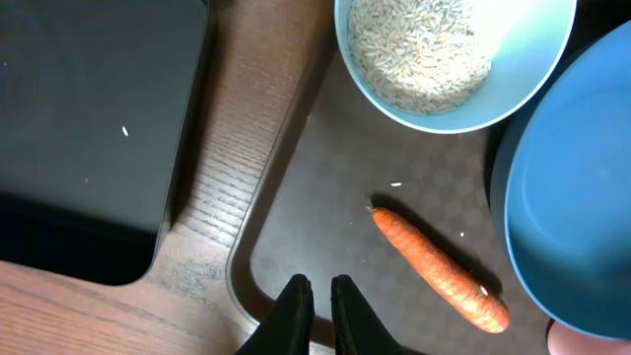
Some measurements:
<question>Compared with panning left, does panning the camera right carry more or less chance of the orange carrot blocking the middle of the view?</question>
<answer>more</answer>
<question>If the image centre were the origin and the x-axis pointed left, would the pale-blue bowl at (x=523, y=59)'s x value be positive or negative?</question>
<answer>negative</answer>
<question>Gust hitting the orange carrot on its centre-facing side: would it move left or right in the photo?</question>
<answer>right</answer>
